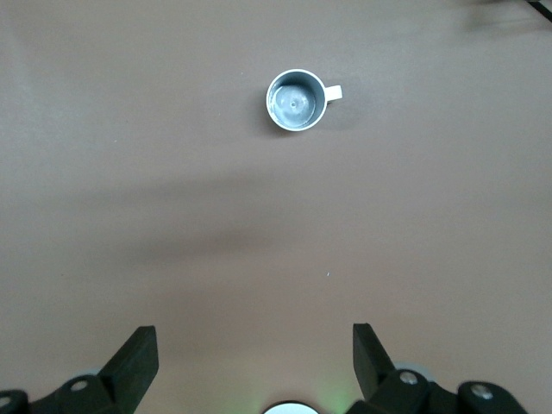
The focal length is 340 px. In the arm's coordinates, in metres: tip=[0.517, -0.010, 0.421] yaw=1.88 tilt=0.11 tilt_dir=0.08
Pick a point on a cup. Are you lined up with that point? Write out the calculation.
Cup: pixel (298, 99)
Where the gripper would land: (275, 187)
Offset right in the picture ≈ 0.040 m
Offset up in the picture ≈ 0.145 m
Picture right, in the arm's axes = (cos(yaw), sin(yaw)) = (cos(1.88), sin(1.88)) = (-0.304, 0.953)
Picture up, in the arm's axes = (-sin(yaw), cos(yaw)) = (-0.953, -0.304)
Move = offset right × picture right + offset up × picture up = 0.040 × (-0.304, 0.953) + 0.145 × (-0.953, -0.304) = (-0.150, -0.006) m
Goal = tip + move = (0.517, -0.010) + (-0.150, -0.006) = (0.367, -0.016) m
Length of the move = √((-0.150)² + (-0.006)²) = 0.150 m
Lined up (within 0.02 m)? 0.150 ≥ 0.02, so no
